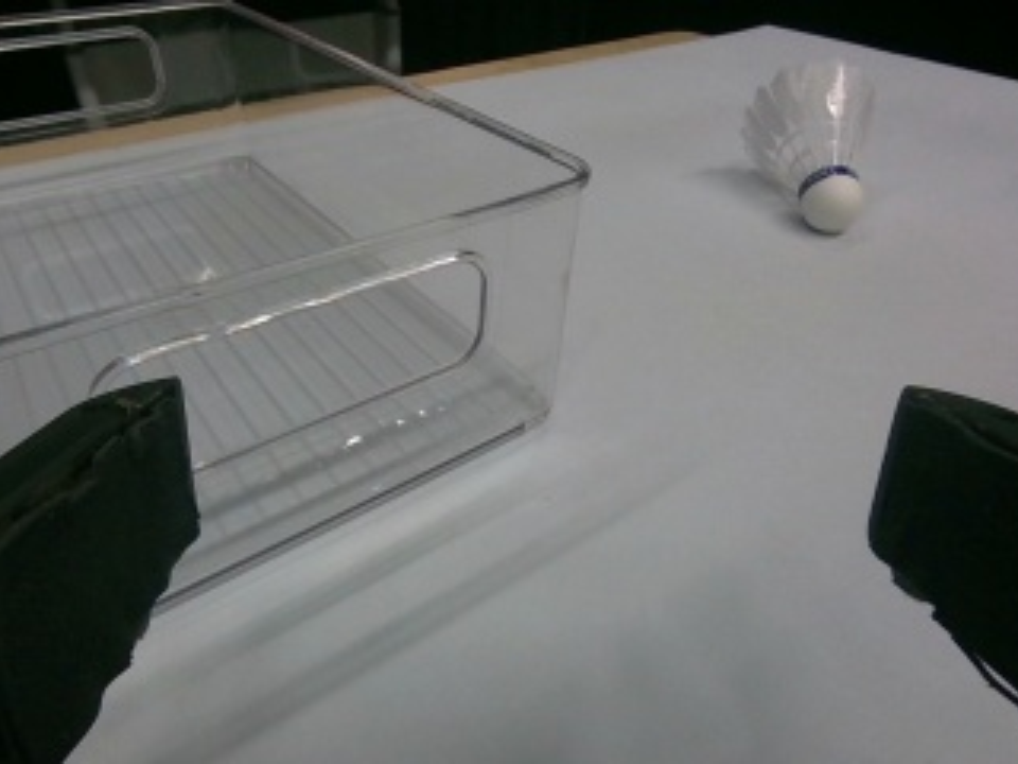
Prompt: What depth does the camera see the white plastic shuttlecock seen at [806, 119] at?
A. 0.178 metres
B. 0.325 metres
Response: B

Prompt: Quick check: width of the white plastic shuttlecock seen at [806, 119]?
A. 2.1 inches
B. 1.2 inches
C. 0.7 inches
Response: A

